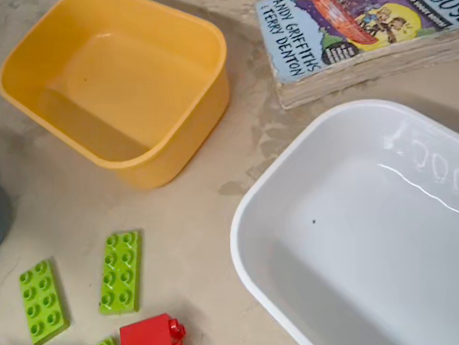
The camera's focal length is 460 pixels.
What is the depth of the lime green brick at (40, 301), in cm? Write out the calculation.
Real size ≈ 6.5 cm
Edges: (31, 269), (52, 338)
Size in the image = sqrt((52 - 31)^2 + (338 - 269)^2) = 72 px
Depth = focal length * real size / size in the image = 460 * 6.5 / 72 = 41.5 cm
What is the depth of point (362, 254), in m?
0.347
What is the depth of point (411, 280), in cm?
32.8
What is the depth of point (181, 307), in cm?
37.7
